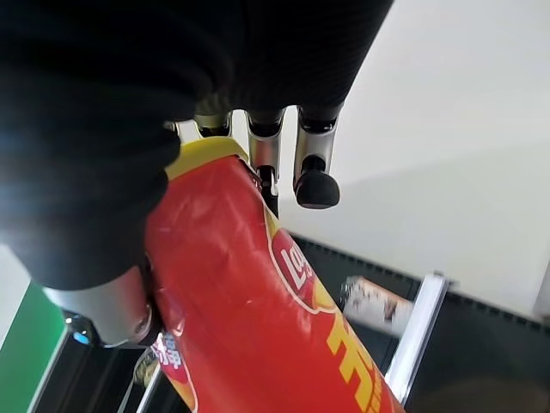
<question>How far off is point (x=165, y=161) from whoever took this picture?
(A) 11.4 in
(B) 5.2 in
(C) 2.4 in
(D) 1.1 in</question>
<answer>C</answer>
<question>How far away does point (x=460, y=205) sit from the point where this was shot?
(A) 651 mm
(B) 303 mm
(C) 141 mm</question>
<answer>A</answer>
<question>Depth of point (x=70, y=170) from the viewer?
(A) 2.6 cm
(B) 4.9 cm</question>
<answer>B</answer>
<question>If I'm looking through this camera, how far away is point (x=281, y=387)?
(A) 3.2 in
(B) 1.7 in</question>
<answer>A</answer>
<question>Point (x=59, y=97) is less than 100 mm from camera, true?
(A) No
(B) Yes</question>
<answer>B</answer>
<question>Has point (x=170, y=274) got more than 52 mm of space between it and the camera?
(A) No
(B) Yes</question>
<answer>B</answer>
